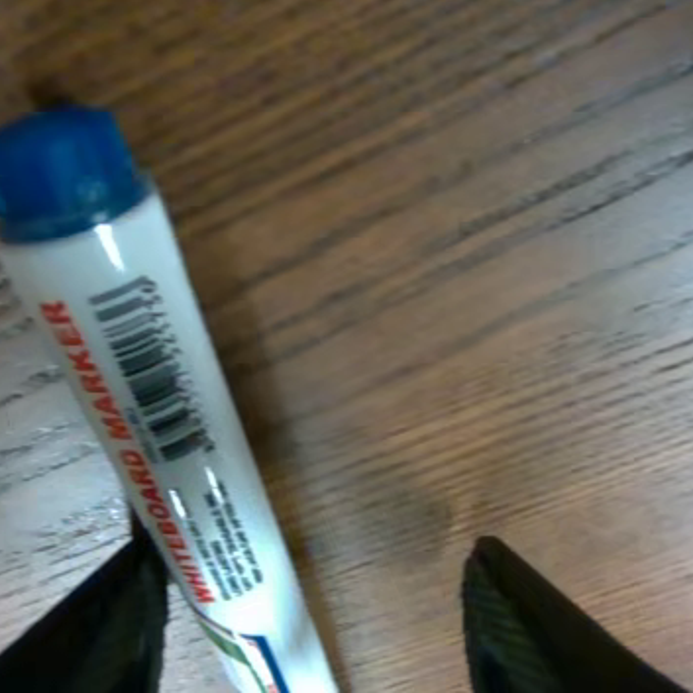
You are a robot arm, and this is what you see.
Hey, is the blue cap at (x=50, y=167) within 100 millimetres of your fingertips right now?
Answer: yes
